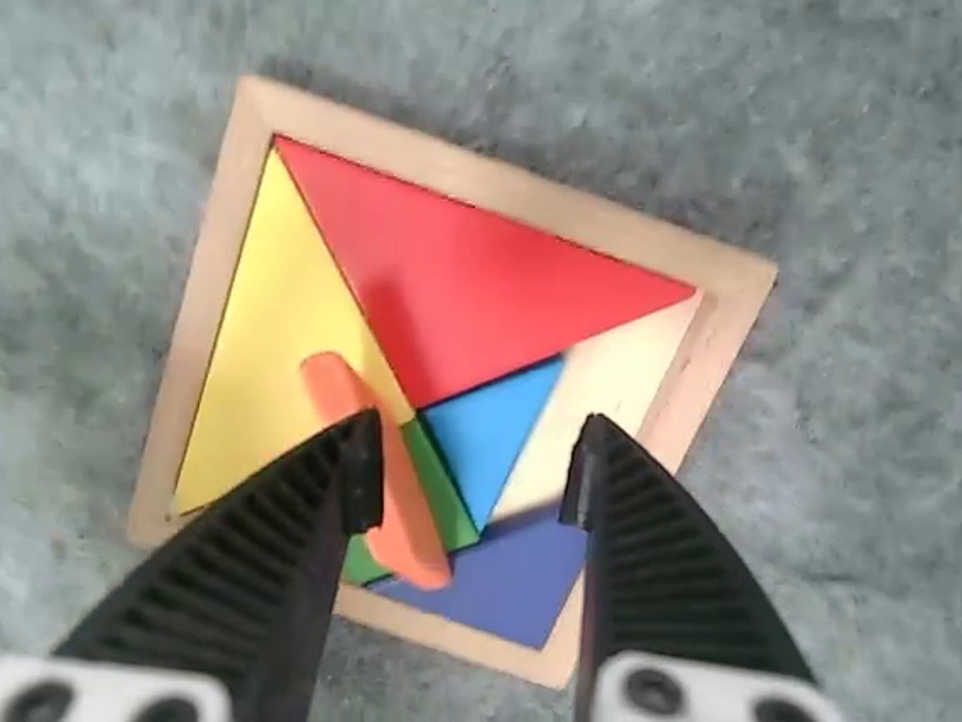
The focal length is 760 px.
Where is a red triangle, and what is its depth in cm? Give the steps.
Pixel: (455, 276)
Edge pixels: (417, 406), (486, 211)
Span in the image = sqrt((486 - 417)^2 + (406 - 211)^2) = 207 px
Physical span ≈ 4.7 cm
Depth = focal length * physical span / span in the image = 760 * 4.7 / 207 = 17.3 cm
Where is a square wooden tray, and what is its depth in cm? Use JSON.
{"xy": [524, 203], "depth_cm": 16.2}
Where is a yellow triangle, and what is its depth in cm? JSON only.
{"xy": [278, 335], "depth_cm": 17.4}
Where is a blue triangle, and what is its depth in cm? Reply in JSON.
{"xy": [489, 425], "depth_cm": 17.7}
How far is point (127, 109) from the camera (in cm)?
17.3
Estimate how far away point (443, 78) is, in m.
0.17
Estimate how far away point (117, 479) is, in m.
0.20
